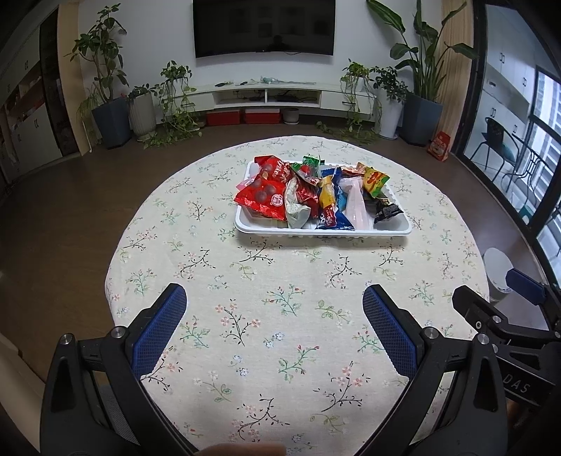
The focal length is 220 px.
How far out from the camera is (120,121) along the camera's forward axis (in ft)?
5.370

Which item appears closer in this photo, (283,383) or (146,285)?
(283,383)

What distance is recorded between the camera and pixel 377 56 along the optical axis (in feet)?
4.928

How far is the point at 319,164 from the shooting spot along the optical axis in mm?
349

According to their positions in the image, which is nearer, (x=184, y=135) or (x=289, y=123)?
(x=184, y=135)

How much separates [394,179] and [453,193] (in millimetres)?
1426

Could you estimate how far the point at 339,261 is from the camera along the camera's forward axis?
0.291 metres

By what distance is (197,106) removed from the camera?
1690 millimetres

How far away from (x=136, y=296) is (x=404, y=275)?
376mm

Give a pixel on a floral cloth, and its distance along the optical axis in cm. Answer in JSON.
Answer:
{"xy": [281, 274], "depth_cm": 27.7}

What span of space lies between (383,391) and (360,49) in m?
2.433

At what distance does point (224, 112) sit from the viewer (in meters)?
1.862

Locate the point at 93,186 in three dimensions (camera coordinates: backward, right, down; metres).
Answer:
(-1.337, -1.528, -0.324)

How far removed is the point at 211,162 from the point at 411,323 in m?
0.499

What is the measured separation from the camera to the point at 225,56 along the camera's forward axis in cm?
161.0

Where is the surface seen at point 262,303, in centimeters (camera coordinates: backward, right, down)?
(-24.7, -1.4, 9.3)

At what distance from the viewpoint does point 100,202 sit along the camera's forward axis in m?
1.186

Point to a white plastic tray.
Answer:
[393, 230]

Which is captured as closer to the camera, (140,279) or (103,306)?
(140,279)
